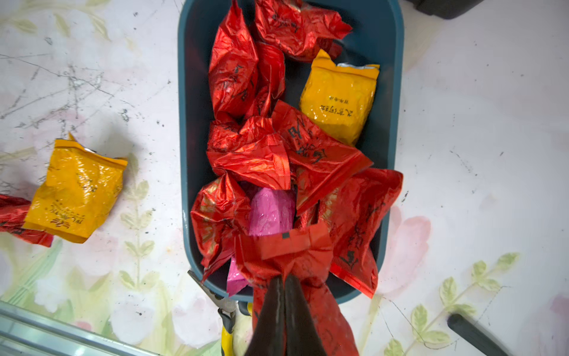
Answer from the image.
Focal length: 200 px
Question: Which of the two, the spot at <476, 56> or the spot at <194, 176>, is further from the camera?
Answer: The spot at <476, 56> is the more distant one.

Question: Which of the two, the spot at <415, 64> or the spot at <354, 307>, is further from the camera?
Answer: The spot at <354, 307> is the more distant one.

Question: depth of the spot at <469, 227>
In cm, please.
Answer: Maybe 22.0 centimetres.

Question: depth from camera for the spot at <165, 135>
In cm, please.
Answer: Approximately 22.7 centimetres.

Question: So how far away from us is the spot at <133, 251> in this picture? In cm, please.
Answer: Somewhere near 24.5 centimetres.

